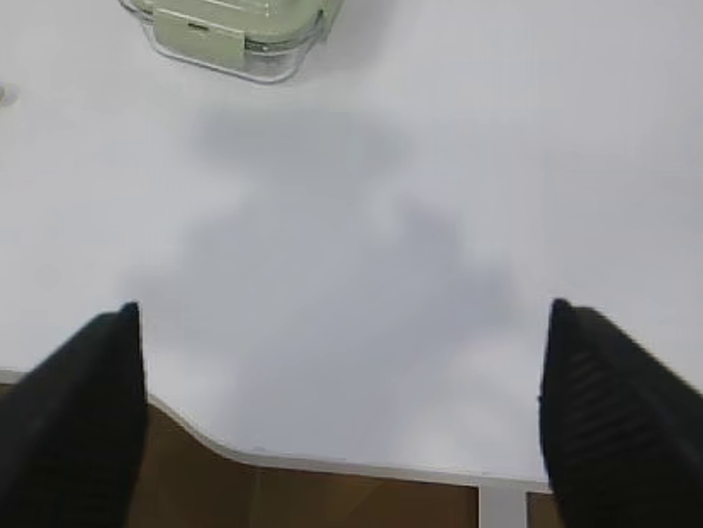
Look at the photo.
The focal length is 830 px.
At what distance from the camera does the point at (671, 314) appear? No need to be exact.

39 cm

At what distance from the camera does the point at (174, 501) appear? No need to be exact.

107 cm

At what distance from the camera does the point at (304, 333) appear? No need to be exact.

37 cm

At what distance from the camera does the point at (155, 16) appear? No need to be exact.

38 cm

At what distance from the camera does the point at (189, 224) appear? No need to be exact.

39 cm

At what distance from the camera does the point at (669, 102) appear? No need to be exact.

44 cm

